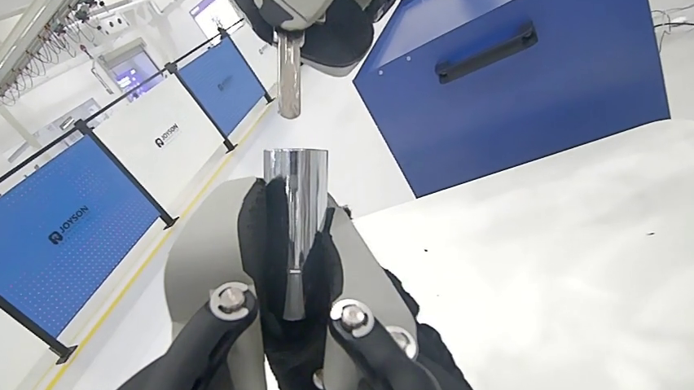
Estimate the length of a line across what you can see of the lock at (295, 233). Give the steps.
Physical span ≈ 5.0 cm
Edge pixels: (294, 148), (298, 319)
Apparent span = √((298 − 294)² + (319 − 148)²) = 171 px
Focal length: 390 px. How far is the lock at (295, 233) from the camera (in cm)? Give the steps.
Depth = focal length × physical span / apparent span = 390 × 5.0 / 171 = 11.4 cm
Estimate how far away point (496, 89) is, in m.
0.594
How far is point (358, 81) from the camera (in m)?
0.669
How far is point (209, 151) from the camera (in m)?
4.537
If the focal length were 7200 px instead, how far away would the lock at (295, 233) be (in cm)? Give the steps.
Depth = focal length × physical span / apparent span = 7200 × 5.0 / 171 = 210.5 cm
